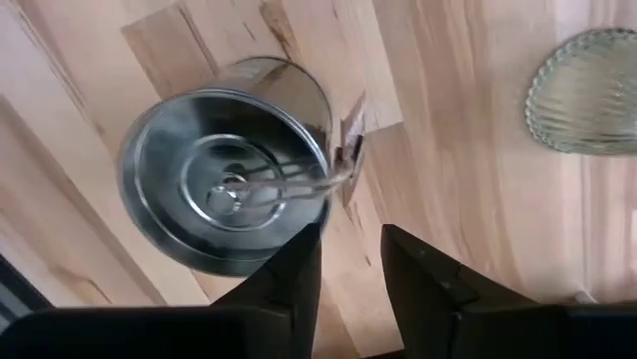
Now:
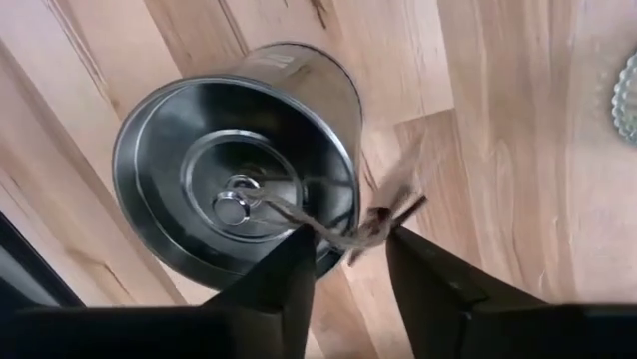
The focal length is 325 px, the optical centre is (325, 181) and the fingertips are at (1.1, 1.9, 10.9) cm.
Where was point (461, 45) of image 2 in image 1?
[404, 69]
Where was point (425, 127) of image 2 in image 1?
[380, 139]
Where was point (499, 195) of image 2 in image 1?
[446, 193]
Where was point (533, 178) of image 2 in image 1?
[472, 178]
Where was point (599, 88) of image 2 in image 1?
[515, 102]
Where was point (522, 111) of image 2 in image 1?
[457, 122]
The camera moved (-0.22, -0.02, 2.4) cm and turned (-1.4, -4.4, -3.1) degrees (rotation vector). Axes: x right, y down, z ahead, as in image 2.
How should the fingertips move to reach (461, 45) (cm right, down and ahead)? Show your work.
Match in image 1: (404, 69)
Lens distortion: small
Without the rotation = (404, 69) rotated by (1.4, 4.4, 3.1) degrees = (438, 63)
Disparity in x = 438 − 461 = -23 px
Pixels from centre = 438 − 325 = 113 px
Depth = (focal length × move right − pixels from centre × move ahead) / disparity = (325 × (-0.22) − 113 × 2.4) / (-23) = (-71.5 − 271.2) / (-23) = -342.7 / (-23) = 14.9 cm
Right of the camera = (x − centre x) × depth / focal length = (461 − 325) × 14.9 / 325 = 6.2 cm
Down from the camera = (y − centre y) × depth / focal length = (45 − 181) × 14.9 / 325 = -6.2 cm
From the fingertips = (right, down, depth) − fingertips = (6.2, -6.2, 14.9) − (1.1, 1.9, 10.9) = (5.1, -8.1, 4.0) cm
Is that point where the fingertips would close? no
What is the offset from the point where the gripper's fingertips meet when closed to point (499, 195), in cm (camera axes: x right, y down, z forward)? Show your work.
Match in image 1: (446, 193)
Lens distortion: small
Without the rotation = (446, 193) rotated by (1.4, 4.4, 3.1) degrees = (475, 193)
Disparity in x = 475 − 499 = -24 px
Pixels from centre = 475 − 325 = 150 px
Depth = (focal length × move right − pixels from centre × move ahead) / disparity = (325 × (-0.22) − 150 × 2.4) / (-24) = (-71.5 − 360) / (-24) = -431.5 / (-24) = 18.0 cm
Right of the camera ≈ 9.8 cm
Down from the camera ≈ 0.8 cm
From the fingertips = (right, down, depth) − fingertips = (9.8, 0.8, 18.0) − (1.1, 1.9, 10.9) = (8.7, -1.1, 7.1) cm
Is that point where the fingertips would close? no
